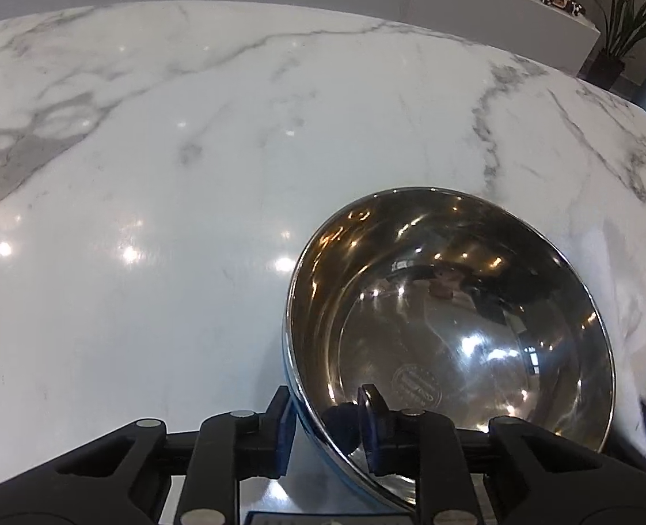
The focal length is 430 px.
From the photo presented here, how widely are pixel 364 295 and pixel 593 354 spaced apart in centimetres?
9.4

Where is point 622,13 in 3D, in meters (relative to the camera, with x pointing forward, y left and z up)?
(1.182, -1.172, 1.021)

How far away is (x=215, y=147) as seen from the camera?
0.863 ft

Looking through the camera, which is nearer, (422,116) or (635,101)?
(422,116)

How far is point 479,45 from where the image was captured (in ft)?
1.501

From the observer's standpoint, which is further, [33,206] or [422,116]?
[422,116]

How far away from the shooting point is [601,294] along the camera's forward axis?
0.489 ft

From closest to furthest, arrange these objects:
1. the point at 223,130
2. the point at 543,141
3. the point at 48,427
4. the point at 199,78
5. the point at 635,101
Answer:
1. the point at 48,427
2. the point at 223,130
3. the point at 199,78
4. the point at 543,141
5. the point at 635,101

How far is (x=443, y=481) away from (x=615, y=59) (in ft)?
6.232

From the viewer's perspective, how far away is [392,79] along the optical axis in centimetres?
35.4

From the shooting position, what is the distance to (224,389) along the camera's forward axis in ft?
0.585

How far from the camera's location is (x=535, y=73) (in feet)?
1.481

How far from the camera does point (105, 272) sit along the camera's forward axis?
20.0cm

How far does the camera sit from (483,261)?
0.557 ft

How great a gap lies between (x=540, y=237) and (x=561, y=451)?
0.342 ft

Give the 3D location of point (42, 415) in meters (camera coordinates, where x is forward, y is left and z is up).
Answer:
(0.153, 0.126, -0.065)

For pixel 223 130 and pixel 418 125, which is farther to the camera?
pixel 418 125

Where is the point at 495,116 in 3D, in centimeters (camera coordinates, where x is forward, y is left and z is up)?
(35.6, -15.6, 13.5)

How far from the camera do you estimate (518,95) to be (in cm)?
39.8

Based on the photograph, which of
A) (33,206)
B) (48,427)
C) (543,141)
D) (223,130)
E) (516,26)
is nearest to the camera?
(48,427)

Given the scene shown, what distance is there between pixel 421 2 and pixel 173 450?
1.460 metres

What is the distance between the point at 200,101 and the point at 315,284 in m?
0.211

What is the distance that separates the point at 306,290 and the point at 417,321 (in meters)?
0.050
